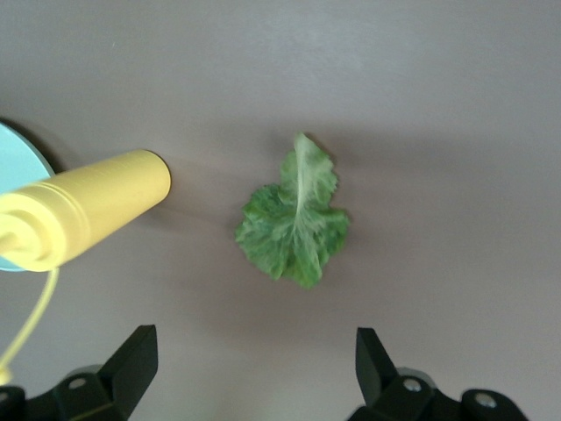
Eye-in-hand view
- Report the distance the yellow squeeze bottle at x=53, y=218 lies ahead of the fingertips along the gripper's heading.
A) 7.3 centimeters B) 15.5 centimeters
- A
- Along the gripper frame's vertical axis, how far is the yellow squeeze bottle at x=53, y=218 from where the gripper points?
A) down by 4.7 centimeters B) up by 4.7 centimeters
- B
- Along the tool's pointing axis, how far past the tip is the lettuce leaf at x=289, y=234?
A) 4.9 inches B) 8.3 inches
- B
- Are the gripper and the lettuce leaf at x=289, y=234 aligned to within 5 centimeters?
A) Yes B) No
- A
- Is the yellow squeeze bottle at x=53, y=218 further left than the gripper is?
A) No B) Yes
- B
